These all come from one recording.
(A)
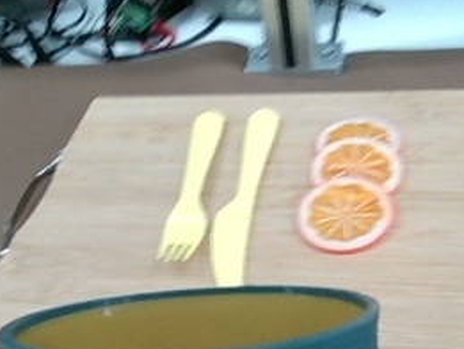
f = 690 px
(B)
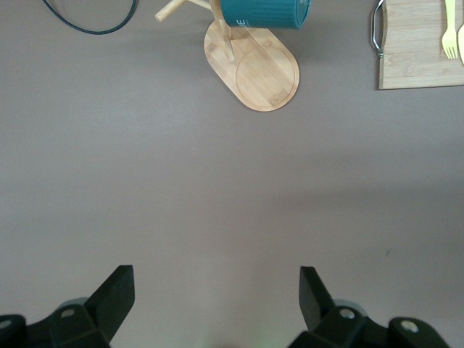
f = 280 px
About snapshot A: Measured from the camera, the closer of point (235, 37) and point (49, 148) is point (49, 148).
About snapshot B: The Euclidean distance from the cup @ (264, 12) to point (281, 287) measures 22 inches.
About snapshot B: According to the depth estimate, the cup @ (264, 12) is 13 inches from the camera.
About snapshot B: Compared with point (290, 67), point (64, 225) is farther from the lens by 3 inches.
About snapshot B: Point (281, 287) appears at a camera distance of 26 inches.
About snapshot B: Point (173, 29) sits 23 inches from the camera.
